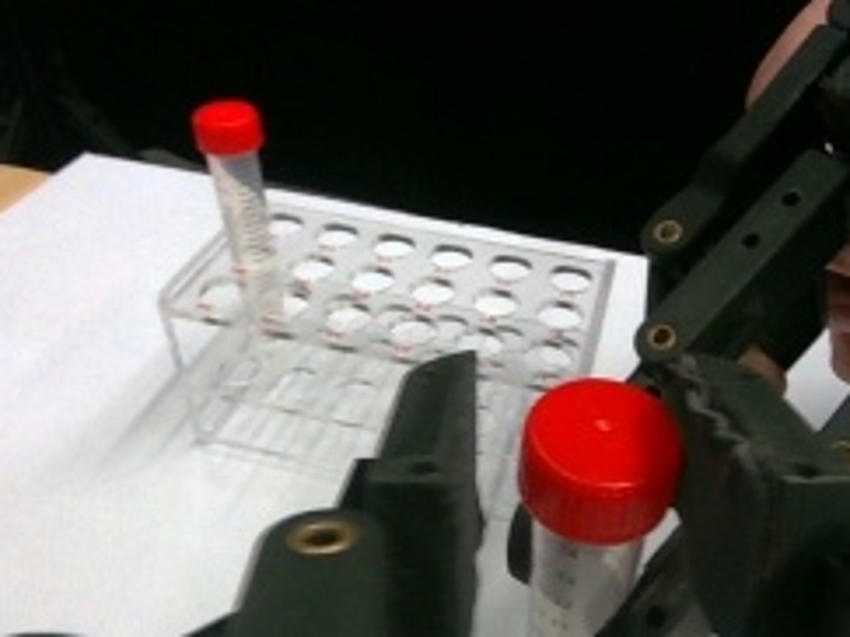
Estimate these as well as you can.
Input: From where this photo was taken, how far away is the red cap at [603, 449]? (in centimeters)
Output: 9.7 centimeters
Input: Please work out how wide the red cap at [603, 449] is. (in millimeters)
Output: 20 millimeters
